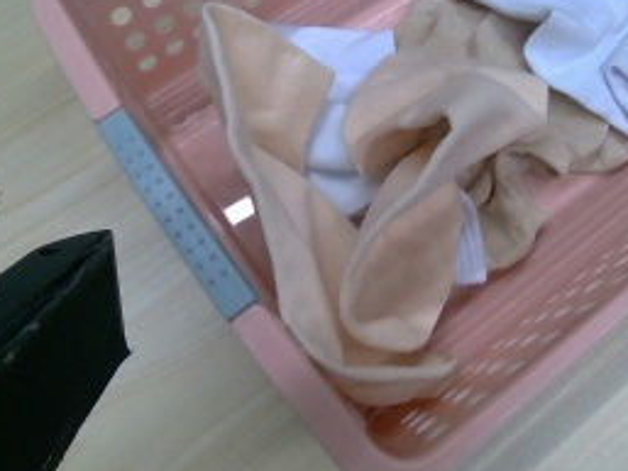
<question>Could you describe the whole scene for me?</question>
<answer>A pink basket with perforated sides and a grey-blue textured strip on its rim sits on a light wood-grain surface. Inside are loosely bunched fabrics in peach, tan and white. A dark, angular object, probably part of the gripper, pokes in from the left edge.</answer>
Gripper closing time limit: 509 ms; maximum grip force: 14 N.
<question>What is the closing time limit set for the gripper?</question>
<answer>509 ms</answer>
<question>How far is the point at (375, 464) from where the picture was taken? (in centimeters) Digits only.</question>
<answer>13.9</answer>
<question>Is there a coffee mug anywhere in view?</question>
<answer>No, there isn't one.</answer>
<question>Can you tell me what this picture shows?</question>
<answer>It shows a pink plastic basket holding crumpled peach, tan and white cloth items on a pale wood-look surface.</answer>
